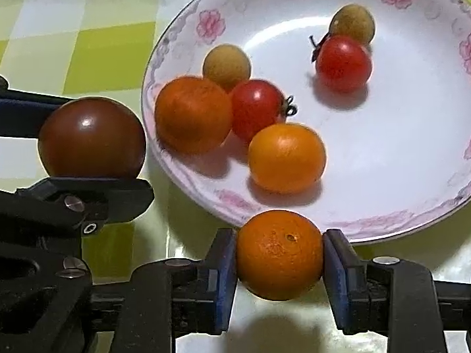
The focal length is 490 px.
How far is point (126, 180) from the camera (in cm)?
16.8
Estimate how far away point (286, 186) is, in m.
0.208
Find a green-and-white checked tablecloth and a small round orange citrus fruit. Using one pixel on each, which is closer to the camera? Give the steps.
Green-and-white checked tablecloth: at (49, 47), depth ≈ 29.5 cm
Small round orange citrus fruit: at (279, 255), depth ≈ 13.3 cm
Comparison: 13.3 < 29.5
Closer: small round orange citrus fruit
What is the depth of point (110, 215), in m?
0.158
